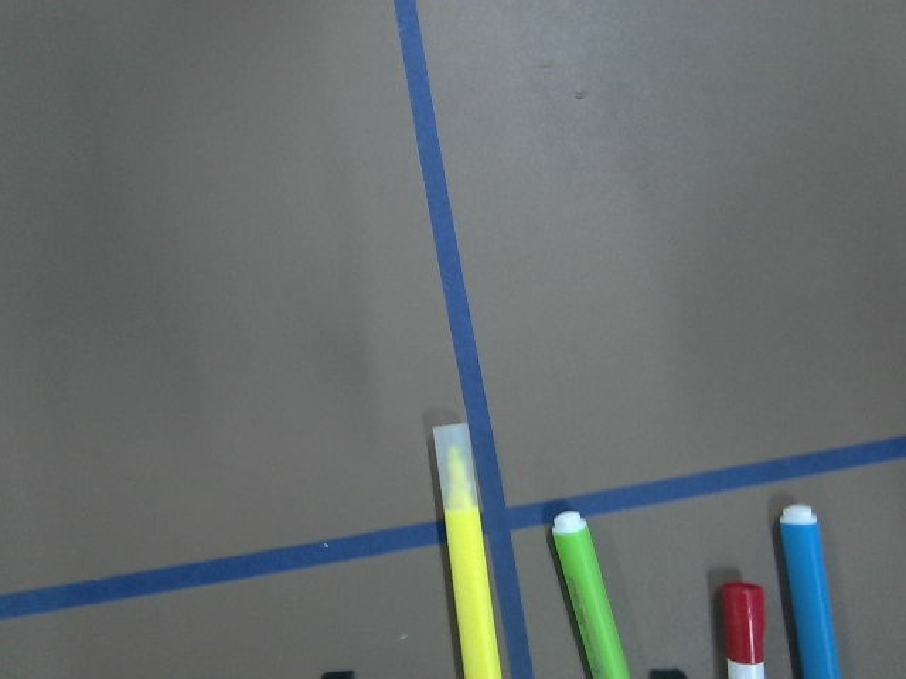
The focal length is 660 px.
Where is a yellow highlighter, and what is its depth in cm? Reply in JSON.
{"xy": [450, 437], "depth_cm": 29.3}
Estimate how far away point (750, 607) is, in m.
0.282
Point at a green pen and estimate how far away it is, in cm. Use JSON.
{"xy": [574, 543], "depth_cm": 28.0}
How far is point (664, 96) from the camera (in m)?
0.315
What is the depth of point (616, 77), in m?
0.314
